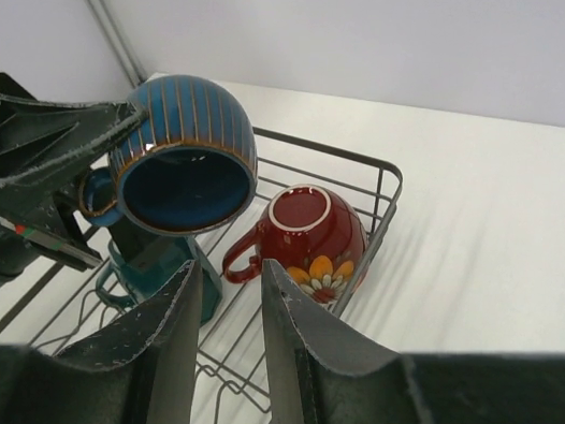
Operator: Which direction, right or left, takes the gripper closer to the small dark-blue handled cup seen at (x=183, y=171)?
Options: right | left
Robot: left
Operator: Would moving the gripper ahead by 240 millimetres carry its fingertips past the red cup seen at (x=309, y=229)?
Options: No | Yes
Robot: Yes
Operator: which direction does the red cup seen at (x=309, y=229) need to be dragged to reach the small dark-blue handled cup seen at (x=183, y=171), right or left?
Options: right | left
Robot: left
Operator: Using the rack seen at (x=231, y=395) as the anchor, which vertical direction in the image is the small dark-blue handled cup seen at (x=183, y=171)? Answer up or down.
Options: up | down
Robot: up
Operator: Does the rack seen at (x=231, y=395) need to move down or up in the image so that it reaches the red cup seen at (x=309, y=229)?
Options: up | down
Robot: up
